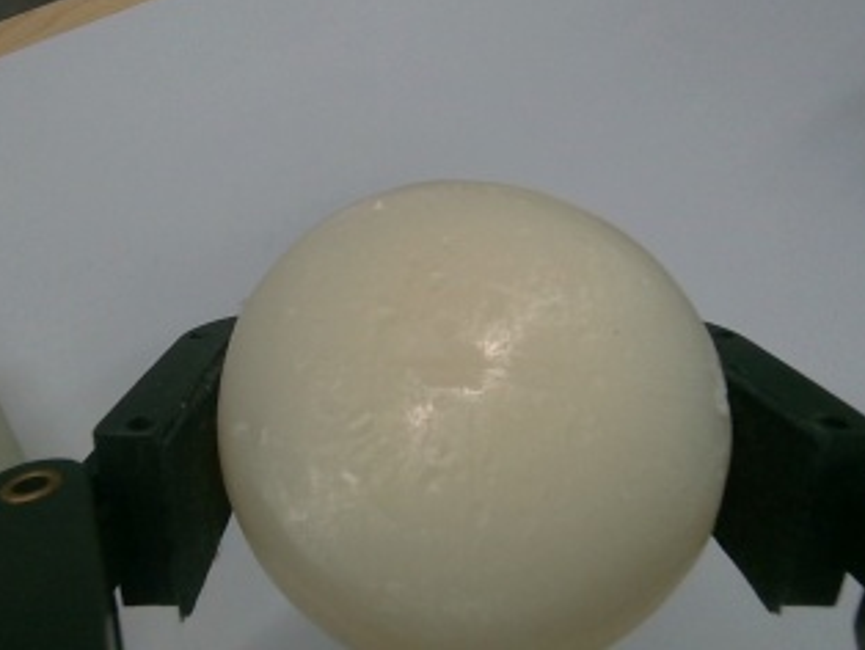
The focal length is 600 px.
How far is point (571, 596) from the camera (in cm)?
6.2
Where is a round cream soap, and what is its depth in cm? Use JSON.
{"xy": [475, 414], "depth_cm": 6.7}
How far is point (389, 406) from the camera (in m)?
0.068
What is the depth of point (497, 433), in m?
0.066
